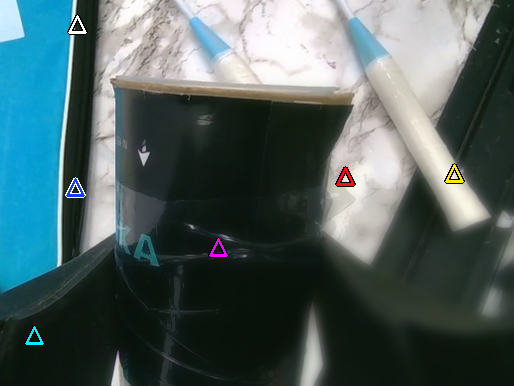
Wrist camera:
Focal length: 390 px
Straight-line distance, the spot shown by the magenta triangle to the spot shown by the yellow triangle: 0.283 metres.
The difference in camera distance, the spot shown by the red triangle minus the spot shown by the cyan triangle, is 0.260 metres.
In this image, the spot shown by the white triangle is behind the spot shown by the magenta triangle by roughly 0.208 metres.
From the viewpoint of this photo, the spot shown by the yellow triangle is 0.322 metres away.
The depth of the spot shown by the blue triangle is 0.284 metres.
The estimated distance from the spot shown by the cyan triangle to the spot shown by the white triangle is 0.300 metres.
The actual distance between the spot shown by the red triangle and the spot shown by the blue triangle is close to 0.217 metres.
